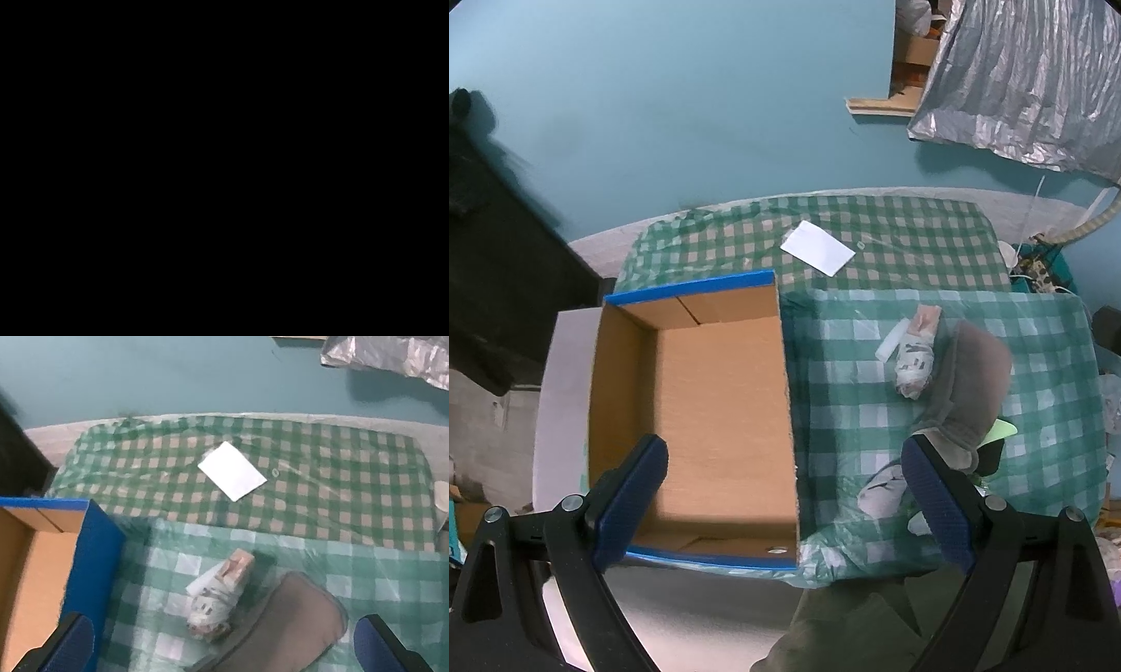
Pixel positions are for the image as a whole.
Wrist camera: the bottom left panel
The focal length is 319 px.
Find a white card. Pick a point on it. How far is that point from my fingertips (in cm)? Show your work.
Where the fingertips would meet: pixel (225, 615), depth ≈ 12.9 cm
White card: pixel (233, 470), depth ≈ 88.0 cm
Forward = object depth − fingertip depth = 88.0 − 12.9 = 75.1 cm
Right of the fingertips ≈ 2.8 cm
Down from the fingertips ≈ -19.6 cm
Distance = √(forward² + right² + down²) = √(75.1² + 2.8² + (-19.6)²) = 77.7 cm
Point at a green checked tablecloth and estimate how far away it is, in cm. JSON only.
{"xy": [390, 586], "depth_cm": 37.8}
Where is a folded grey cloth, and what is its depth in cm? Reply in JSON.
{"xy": [271, 647], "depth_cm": 32.8}
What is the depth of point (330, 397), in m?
0.803
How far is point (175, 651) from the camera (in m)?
0.384
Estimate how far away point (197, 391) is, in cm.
86.2
